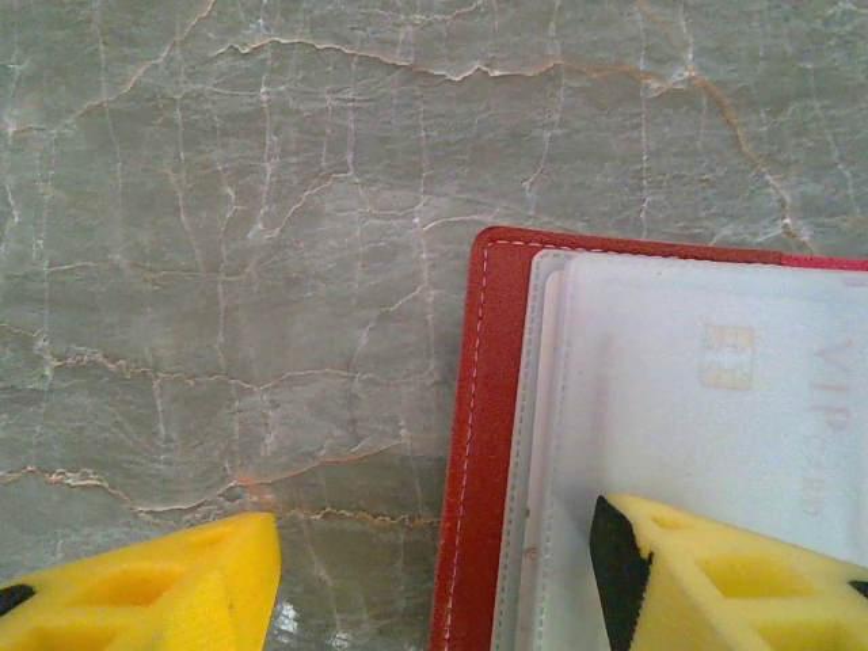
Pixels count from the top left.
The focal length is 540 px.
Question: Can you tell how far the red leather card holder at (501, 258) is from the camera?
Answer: Around 10.7 cm

